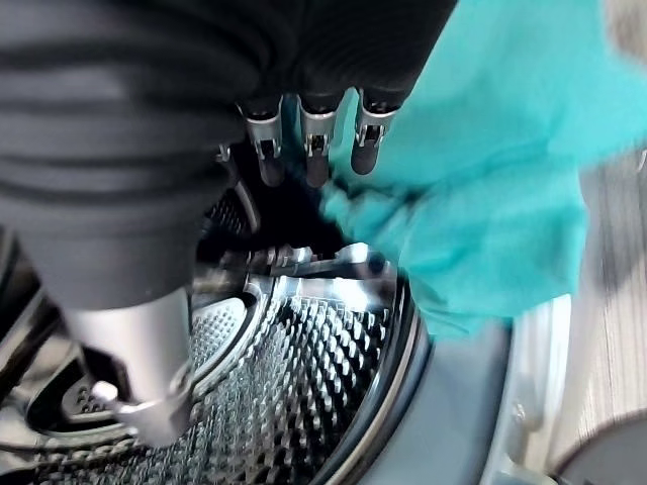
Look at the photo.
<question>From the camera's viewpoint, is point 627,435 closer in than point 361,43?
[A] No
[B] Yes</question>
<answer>A</answer>
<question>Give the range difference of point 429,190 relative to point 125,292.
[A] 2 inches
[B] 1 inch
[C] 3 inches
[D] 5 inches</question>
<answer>D</answer>
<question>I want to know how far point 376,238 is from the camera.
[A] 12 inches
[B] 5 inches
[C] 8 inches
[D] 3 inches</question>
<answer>C</answer>
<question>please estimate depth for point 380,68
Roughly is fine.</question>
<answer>3 inches</answer>
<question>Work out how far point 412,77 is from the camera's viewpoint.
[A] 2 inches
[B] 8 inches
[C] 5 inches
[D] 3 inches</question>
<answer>D</answer>
